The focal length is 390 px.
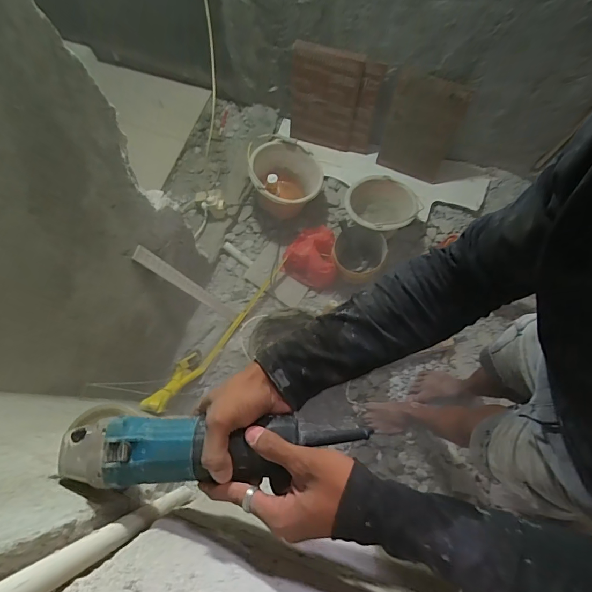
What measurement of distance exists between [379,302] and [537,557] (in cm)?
24.2

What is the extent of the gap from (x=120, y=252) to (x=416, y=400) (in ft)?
3.32

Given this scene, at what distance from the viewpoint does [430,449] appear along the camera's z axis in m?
1.27

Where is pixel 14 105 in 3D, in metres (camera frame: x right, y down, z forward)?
(-0.386, -0.261, 0.535)

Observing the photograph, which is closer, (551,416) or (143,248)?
(551,416)

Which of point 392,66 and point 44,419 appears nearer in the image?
point 44,419

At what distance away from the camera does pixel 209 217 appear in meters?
1.44

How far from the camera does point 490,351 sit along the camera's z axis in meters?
0.84

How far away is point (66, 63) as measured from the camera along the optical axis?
1.927ft

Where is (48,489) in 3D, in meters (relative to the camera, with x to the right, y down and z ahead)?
(-0.236, 0.185, 0.372)

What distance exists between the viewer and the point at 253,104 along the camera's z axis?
1540mm

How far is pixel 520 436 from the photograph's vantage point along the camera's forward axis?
663mm

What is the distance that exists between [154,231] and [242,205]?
530mm

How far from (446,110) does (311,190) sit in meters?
0.54

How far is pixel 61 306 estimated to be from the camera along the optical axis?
0.76 m

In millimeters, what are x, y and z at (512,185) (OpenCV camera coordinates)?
(817, -417, 1470)

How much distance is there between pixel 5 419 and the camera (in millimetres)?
536

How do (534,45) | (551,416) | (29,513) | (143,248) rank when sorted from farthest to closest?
(534,45) → (143,248) → (551,416) → (29,513)

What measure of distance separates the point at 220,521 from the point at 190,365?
2.977 ft

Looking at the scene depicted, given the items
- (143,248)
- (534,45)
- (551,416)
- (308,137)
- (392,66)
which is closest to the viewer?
(551,416)

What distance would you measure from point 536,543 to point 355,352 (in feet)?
0.69

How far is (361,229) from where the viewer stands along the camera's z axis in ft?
4.31

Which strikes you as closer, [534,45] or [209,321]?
[534,45]
